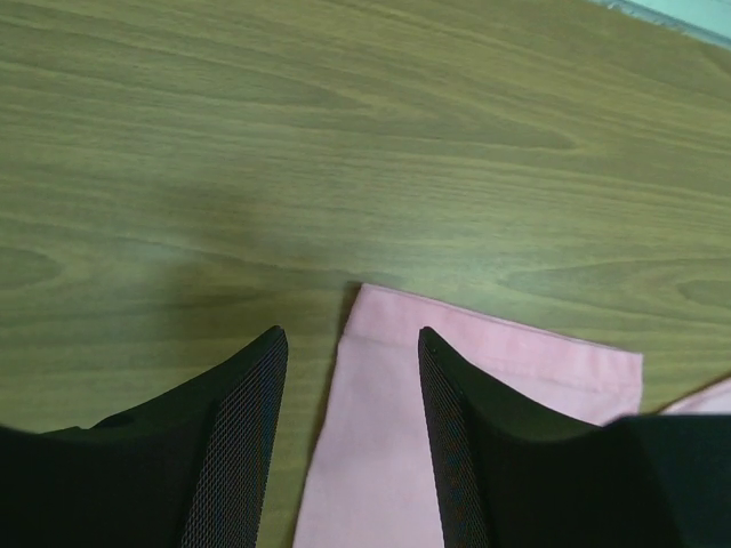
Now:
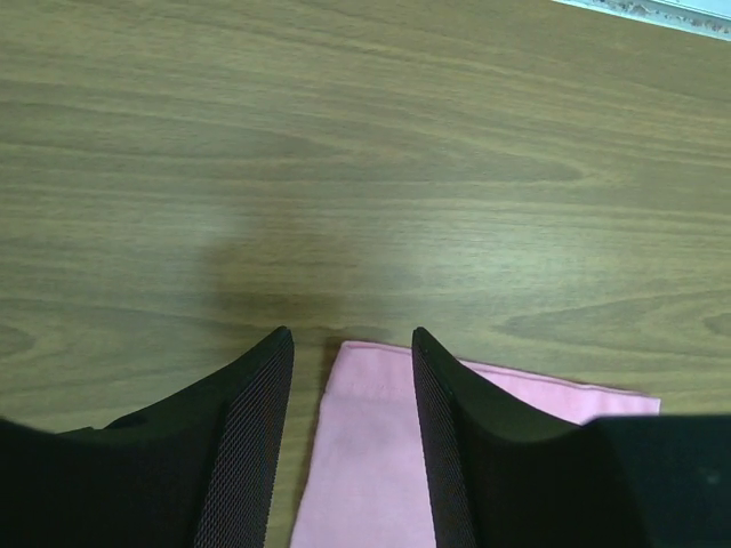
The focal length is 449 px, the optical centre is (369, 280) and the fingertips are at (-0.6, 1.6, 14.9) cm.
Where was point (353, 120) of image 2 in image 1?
[375, 77]
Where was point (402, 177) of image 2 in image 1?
[417, 133]
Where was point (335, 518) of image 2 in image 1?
[349, 462]
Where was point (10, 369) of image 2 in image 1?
[35, 297]
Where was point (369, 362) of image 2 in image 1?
[386, 306]
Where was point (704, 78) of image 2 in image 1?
[675, 68]
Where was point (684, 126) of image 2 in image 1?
[660, 108]
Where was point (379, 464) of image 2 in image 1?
[393, 407]
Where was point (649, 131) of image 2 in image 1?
[631, 111]
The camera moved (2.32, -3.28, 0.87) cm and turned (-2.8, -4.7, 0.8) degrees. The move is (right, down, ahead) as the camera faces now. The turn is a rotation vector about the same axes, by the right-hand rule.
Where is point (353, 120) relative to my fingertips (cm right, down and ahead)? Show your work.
Match in image 1: (375, 77)
Lens distortion: small
Without the rotation = (375, 77) rotated by (2.8, 4.7, -0.8) degrees = (409, 49)
Disparity in y = 49 - 120 = -71 px
Pixels from centre = 49 - 280 = -231 px
Depth = (focal length * move down - pixels from centre * move ahead) / disparity = (449 * (-3.28) - (-231) * 0.87) / (-71) = (-1472.72 - (-200.97)) / (-71) = -1271.75 / (-71) = 17.9 cm
Right of the camera = (x - centre x) * depth / focal length = (353 - 369) * 17.9 / 449 = -0.6 cm
Down from the camera = (y - centre y) * depth / focal length = (120 - 280) * 17.9 / 449 = -6.4 cm
From the fingertips = (right, down, depth) - fingertips = (-0.6, -6.4, 17.9) - (-0.6, 1.6, 14.9) = (0.0, -8.0, 3.0) cm
Is that point where the fingertips would close? no
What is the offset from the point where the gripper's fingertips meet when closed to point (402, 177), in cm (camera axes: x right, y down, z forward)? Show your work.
Match in image 1: (417, 133)
Lens distortion: small
Without the rotation = (417, 133) rotated by (2.8, 4.7, -0.8) degrees = (454, 105)
Disparity in y = 105 - 177 = -72 px
Pixels from centre = 105 - 280 = -175 px
Depth = (focal length * move down - pixels from centre * move ahead) / disparity = (449 * (-3.28) - (-175) * 0.87) / (-72) = (-1472.72 - (-152.25)) / (-72) = -1320.47 / (-72) = 18.3 cm
Right of the camera = (x - centre x) * depth / focal length = (402 - 369) * 18.3 / 449 = 1.3 cm
Down from the camera = (y - centre y) * depth / focal length = (177 - 280) * 18.3 / 449 = -4.2 cm
From the fingertips = (right, down, depth) - fingertips = (1.3, -4.2, 18.3) - (-0.6, 1.6, 14.9) = (1.9, -5.8, 3.4) cm
Is that point where the fingertips would close? no
